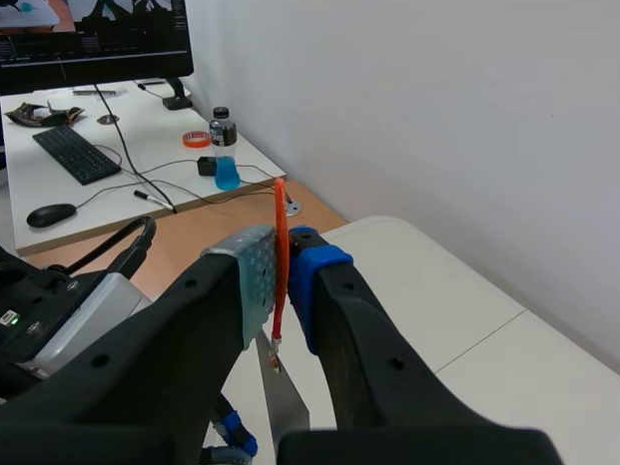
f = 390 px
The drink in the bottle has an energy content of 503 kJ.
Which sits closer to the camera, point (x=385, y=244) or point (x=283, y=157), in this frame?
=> Point (x=385, y=244)
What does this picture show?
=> A robot gripper holds a thin orange item above a white surface, with a desk holding a monitor, keyboard, mouse and bottle in the background.
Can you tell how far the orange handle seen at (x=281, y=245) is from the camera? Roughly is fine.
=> 12 centimeters
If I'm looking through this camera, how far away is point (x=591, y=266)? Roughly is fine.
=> 55 centimeters
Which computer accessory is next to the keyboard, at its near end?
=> A black mouse
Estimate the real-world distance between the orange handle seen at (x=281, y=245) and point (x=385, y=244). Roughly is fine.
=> 51 centimeters
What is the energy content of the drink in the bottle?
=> The drink's energy content is 503 kJ.
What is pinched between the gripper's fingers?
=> A thin orange-red object
